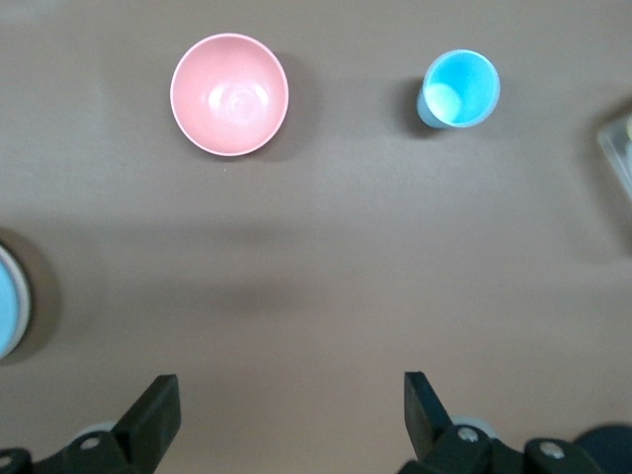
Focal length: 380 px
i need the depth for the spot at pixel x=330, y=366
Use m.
About 0.51 metres
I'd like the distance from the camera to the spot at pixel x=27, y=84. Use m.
About 0.49 metres
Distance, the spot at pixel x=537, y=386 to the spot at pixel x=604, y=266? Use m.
About 0.18 metres
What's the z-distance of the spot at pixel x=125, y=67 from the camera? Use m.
About 0.48 metres
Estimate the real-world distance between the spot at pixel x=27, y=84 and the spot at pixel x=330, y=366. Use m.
About 0.54 metres
